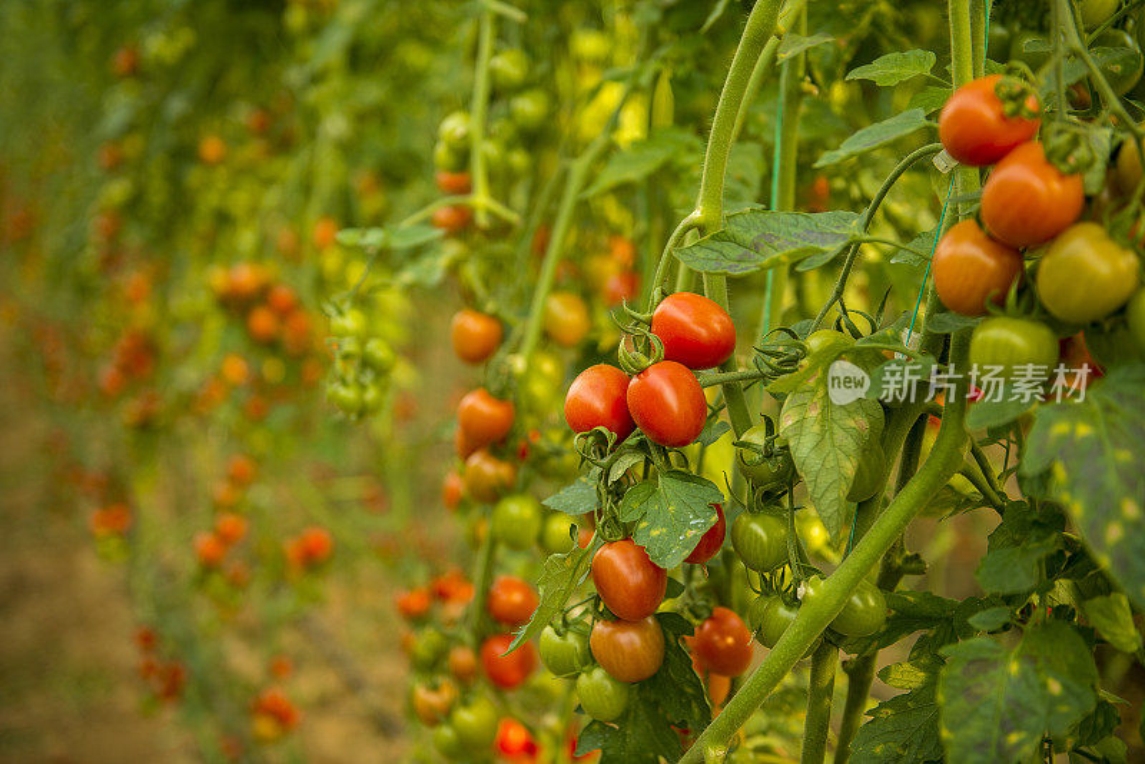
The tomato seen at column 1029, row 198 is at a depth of 15.0 inches.
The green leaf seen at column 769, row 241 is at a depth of 17.8 inches.
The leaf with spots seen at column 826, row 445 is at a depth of 17.2 inches.
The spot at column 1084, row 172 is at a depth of 15.0 inches.
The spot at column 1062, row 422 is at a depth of 15.0 inches.
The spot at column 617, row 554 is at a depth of 18.8 inches.
